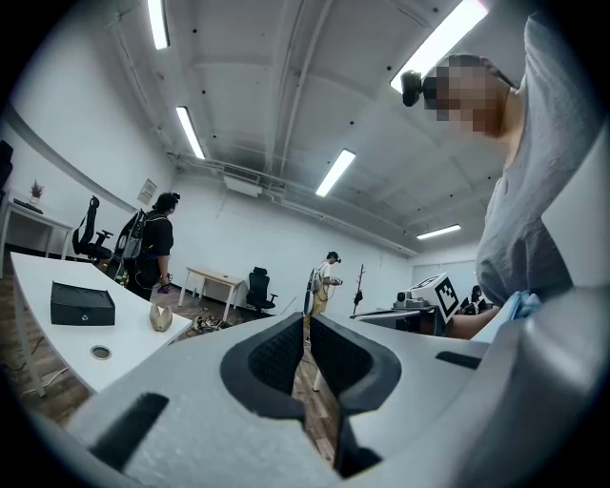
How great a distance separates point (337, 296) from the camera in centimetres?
361.9

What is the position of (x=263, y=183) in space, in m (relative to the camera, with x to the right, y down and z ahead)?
(-0.972, -1.414, 3.278)

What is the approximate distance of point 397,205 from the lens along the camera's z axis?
3587 millimetres

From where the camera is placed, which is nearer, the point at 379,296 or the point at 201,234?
the point at 201,234

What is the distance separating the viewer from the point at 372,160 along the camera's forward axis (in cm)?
255.0

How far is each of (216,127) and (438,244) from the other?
21.522ft

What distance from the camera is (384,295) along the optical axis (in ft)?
12.967

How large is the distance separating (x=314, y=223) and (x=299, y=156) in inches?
66.50

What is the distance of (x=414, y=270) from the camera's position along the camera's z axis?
4111mm

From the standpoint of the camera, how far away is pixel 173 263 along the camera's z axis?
2.821m

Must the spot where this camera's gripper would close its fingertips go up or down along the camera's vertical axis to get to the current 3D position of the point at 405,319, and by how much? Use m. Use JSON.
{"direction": "down", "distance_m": 0.058}

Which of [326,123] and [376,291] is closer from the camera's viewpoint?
[326,123]

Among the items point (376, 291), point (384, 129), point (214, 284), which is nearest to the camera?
point (384, 129)

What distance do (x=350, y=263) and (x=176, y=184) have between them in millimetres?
5380

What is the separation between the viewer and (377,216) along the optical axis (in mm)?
3257

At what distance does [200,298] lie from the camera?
2750 mm

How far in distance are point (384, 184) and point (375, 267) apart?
2.349 m

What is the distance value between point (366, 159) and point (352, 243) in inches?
87.20

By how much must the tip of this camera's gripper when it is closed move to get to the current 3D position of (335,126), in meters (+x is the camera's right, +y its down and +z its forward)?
(0.527, -2.048, 1.957)

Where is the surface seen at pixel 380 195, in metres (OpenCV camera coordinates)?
(2.024, -1.218, 3.453)

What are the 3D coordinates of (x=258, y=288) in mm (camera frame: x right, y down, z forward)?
(-990, 1020, 3018)

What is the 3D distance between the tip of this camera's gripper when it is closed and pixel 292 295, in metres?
3.528

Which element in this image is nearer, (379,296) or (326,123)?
(326,123)

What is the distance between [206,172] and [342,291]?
4.993 meters

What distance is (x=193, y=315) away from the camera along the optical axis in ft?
6.156

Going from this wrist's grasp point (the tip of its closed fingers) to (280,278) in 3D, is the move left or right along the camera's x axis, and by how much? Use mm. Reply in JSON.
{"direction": "left", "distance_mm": 567}

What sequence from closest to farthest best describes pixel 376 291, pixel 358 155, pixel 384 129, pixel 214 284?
pixel 384 129
pixel 358 155
pixel 214 284
pixel 376 291
